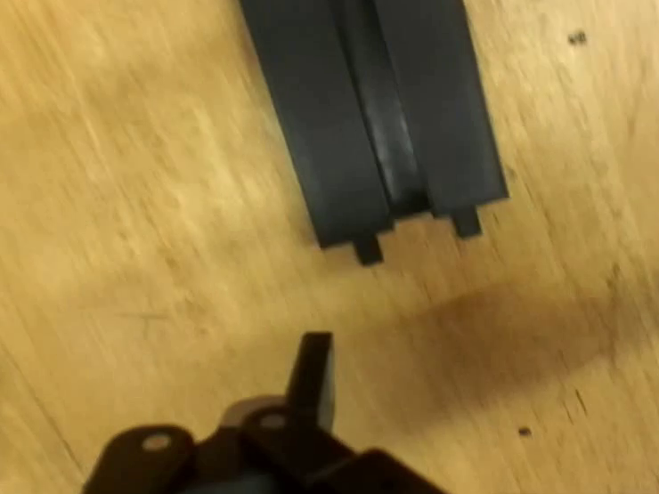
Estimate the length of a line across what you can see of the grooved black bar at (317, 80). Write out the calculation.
Actual size ≈ 2.5 cm
Edges: (270, 96), (348, 71)
Size in pixels = √((348 − 270)² + (96 − 71)²) = 82 px
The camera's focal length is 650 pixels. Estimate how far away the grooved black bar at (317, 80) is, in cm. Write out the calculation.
Distance from the camera = focal length × actual size ÷ size in pixels = 650 × 2.5 ÷ 82 = 19.8 cm
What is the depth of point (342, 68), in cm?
20.2
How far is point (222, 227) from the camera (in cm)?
22.8
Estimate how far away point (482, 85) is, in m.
0.21
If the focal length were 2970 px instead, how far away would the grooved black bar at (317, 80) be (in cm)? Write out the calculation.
Distance from the camera = focal length × actual size ÷ size in pixels = 2970 × 2.5 ÷ 82 = 90.5 cm
